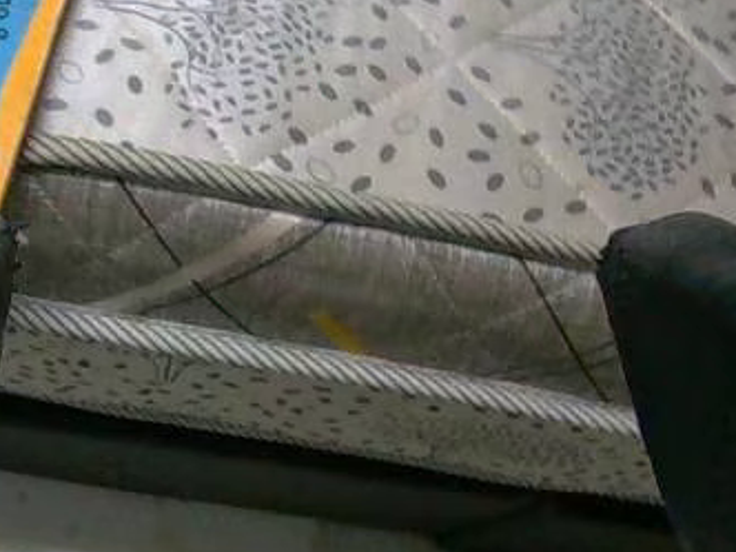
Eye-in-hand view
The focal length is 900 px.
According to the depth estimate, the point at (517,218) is 34.5 centimetres from the camera.
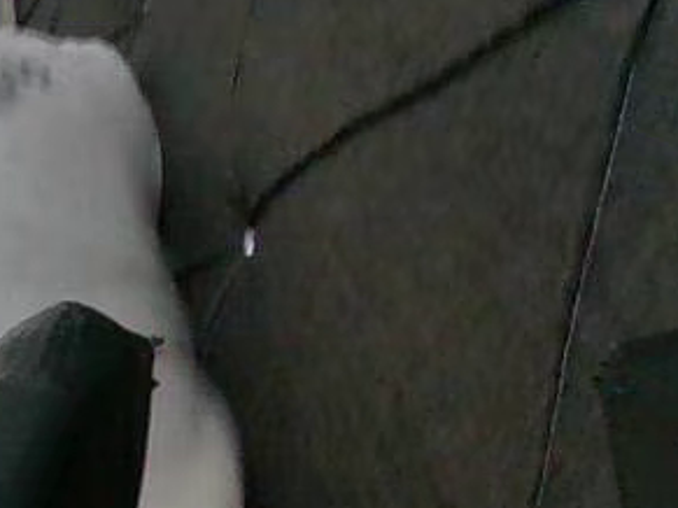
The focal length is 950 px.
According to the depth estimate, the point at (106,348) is 8.6 centimetres from the camera.
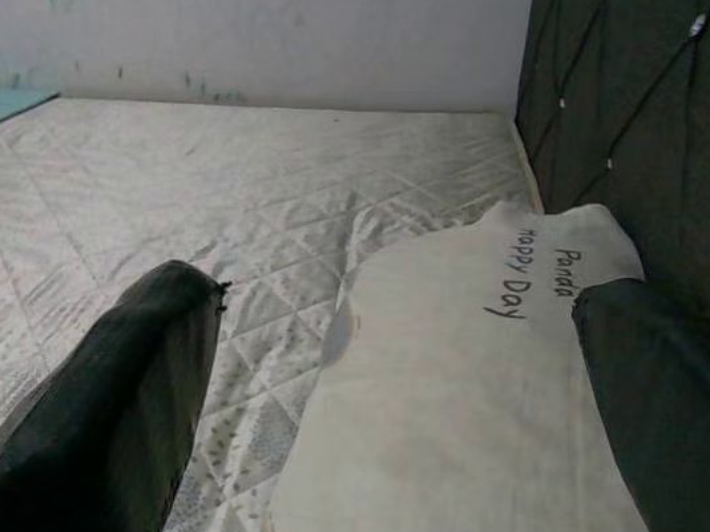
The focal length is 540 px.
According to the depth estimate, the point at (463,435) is 34.0 centimetres from the camera.
